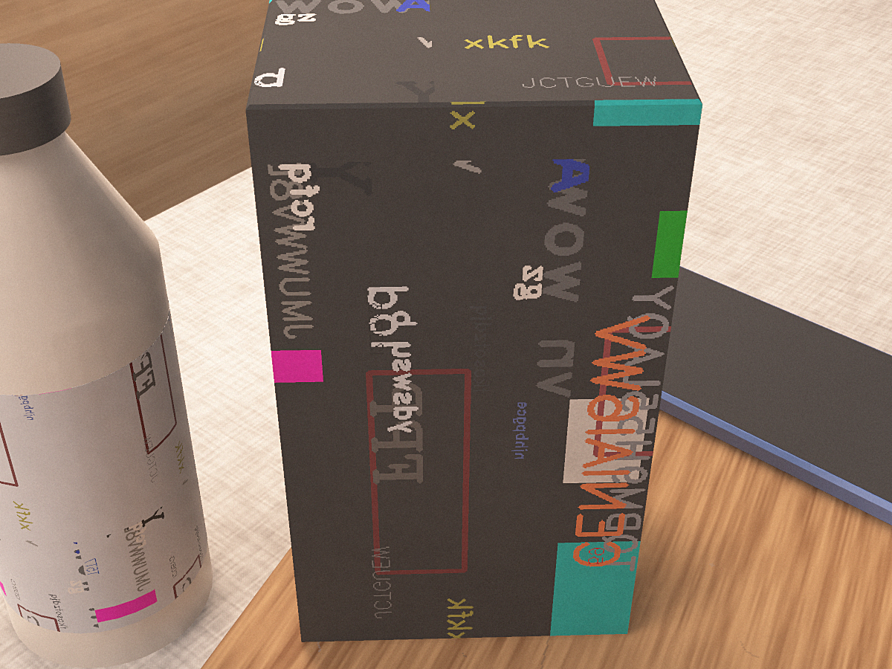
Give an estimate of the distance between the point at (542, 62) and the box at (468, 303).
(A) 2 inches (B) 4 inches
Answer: (A) 2 inches
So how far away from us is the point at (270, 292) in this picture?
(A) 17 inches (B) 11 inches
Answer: (B) 11 inches
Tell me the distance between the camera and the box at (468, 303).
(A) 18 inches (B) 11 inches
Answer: (B) 11 inches
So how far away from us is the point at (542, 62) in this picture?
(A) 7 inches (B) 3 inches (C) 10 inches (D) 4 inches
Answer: (C) 10 inches
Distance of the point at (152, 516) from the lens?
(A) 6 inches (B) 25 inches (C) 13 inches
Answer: (C) 13 inches
